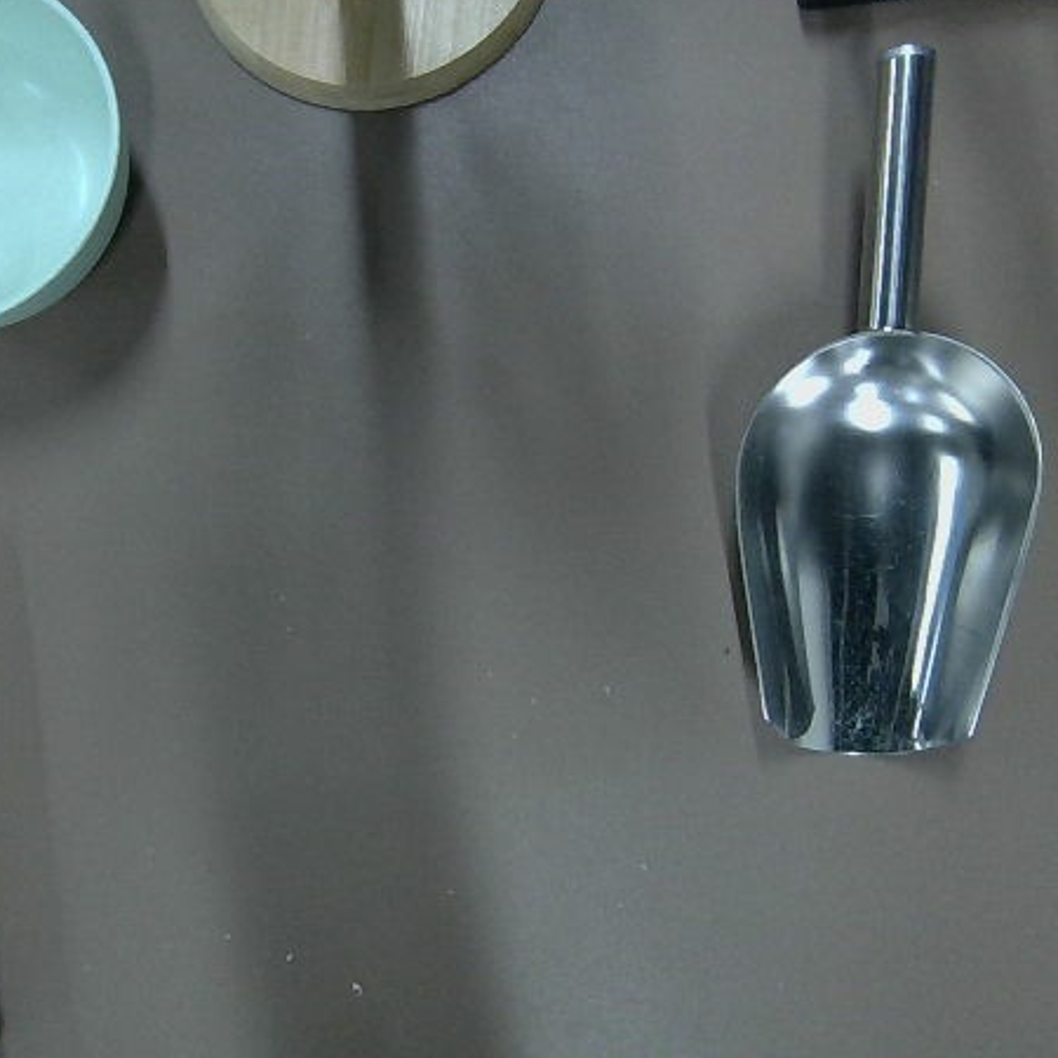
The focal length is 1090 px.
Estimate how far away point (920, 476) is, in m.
0.358
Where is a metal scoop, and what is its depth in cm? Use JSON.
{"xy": [892, 452], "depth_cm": 35.8}
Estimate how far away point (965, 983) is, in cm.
37.3
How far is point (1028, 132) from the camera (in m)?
0.399
